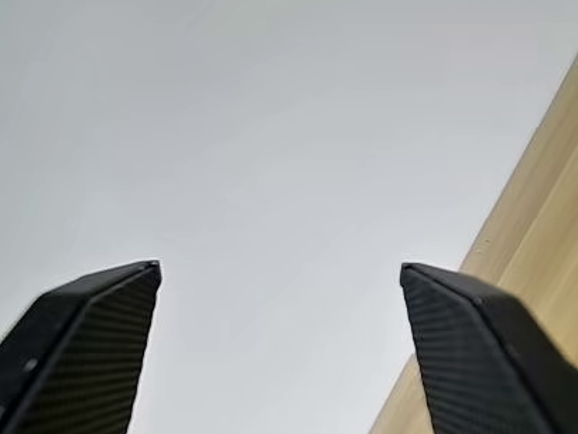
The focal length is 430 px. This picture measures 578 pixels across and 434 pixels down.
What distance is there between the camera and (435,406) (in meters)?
0.085

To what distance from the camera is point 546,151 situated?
47.8 cm

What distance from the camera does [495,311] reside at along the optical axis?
2.70 inches

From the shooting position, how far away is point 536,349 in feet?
0.206

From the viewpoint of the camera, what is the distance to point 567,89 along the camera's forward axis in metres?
0.474

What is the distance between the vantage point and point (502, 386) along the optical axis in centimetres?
6.1

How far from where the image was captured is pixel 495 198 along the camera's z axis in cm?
51.3

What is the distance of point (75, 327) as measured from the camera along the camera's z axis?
0.063 m
